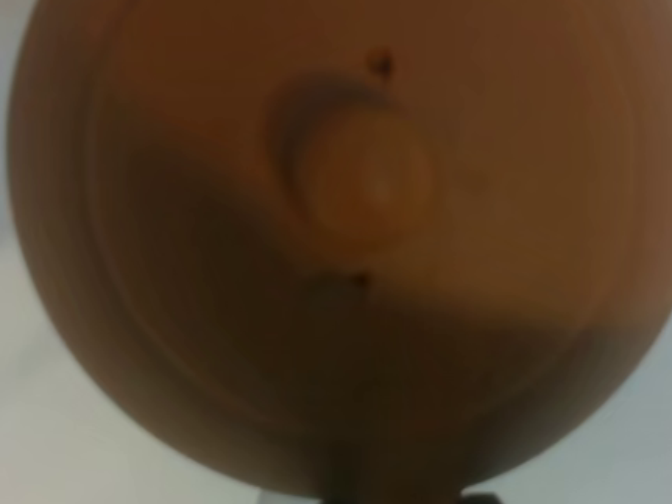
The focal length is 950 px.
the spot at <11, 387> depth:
25.2 centimeters
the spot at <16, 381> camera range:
25.2 centimeters
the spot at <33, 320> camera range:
24.5 centimeters
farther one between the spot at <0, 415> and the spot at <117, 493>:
The spot at <117, 493>
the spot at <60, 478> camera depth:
29.2 centimeters
